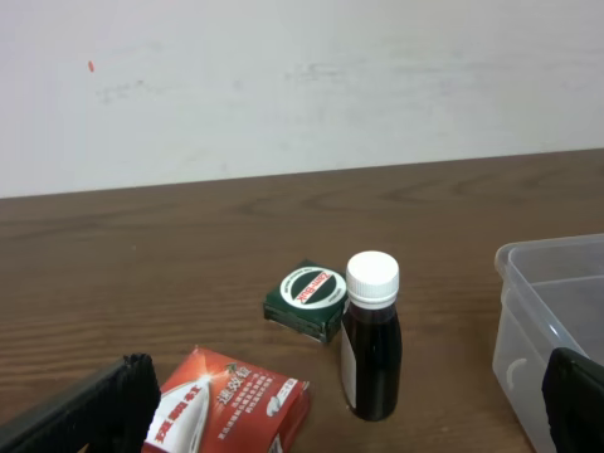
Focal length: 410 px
What's the grasp width for the white cap (cm)? Round it. Leave out the unit. 3
How wide is the bottle from the gripper's point of view (cm)? Round it. Leave out the unit. 3
If you measured from the camera, would the bottle or the small green box be closer? bottle
